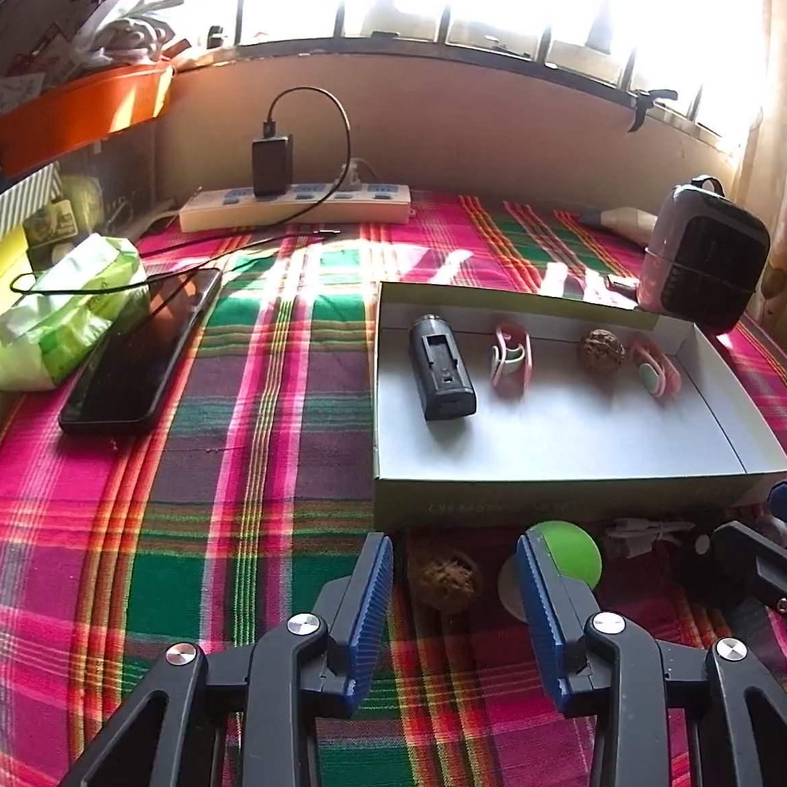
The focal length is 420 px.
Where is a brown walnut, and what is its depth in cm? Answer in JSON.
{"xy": [443, 578], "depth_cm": 13.8}
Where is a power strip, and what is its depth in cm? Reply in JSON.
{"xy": [295, 206], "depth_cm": 35.3}
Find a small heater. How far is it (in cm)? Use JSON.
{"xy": [701, 253], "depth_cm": 28.4}
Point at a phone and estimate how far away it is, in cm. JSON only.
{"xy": [141, 356], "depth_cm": 20.1}
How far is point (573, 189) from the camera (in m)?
0.536
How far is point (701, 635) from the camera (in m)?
0.156
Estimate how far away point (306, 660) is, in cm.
7.0
